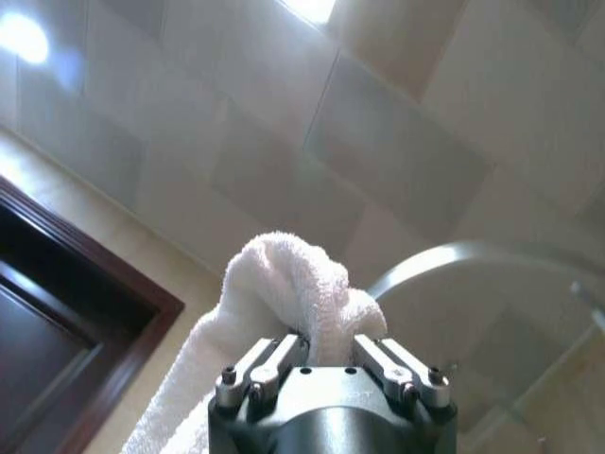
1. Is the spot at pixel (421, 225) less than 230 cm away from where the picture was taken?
yes
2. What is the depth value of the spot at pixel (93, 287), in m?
1.023 m
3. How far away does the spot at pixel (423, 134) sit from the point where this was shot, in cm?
86.4 cm
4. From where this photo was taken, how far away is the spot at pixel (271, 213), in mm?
1077 mm
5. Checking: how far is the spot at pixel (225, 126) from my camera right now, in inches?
40.1 in
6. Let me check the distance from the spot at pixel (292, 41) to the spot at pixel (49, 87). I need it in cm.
93.1 cm
